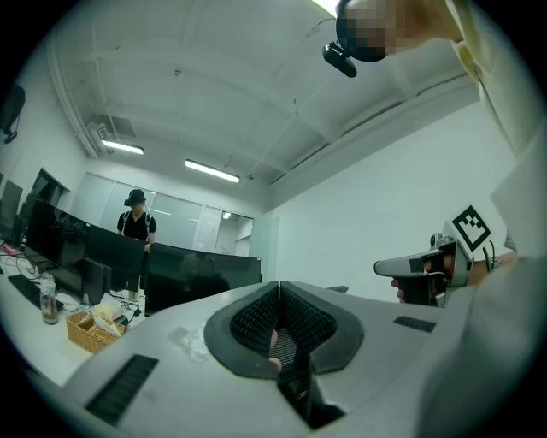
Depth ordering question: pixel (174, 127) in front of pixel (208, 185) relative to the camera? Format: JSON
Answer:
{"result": true}
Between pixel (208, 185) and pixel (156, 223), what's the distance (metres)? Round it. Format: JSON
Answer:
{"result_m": 1.5}
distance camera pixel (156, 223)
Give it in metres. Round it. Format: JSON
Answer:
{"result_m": 2.1}
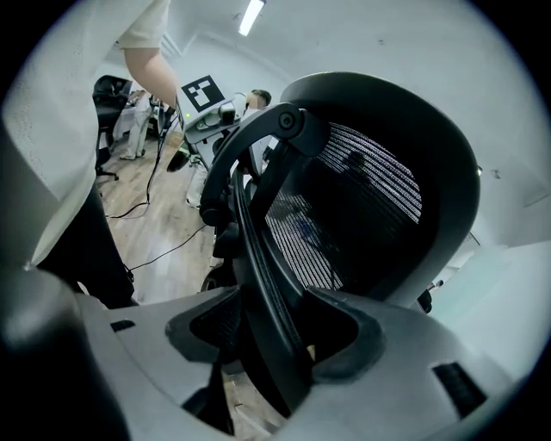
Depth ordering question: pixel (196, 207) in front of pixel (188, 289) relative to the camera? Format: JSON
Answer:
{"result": false}
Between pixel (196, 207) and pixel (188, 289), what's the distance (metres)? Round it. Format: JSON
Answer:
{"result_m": 1.0}
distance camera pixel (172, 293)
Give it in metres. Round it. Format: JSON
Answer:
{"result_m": 0.7}
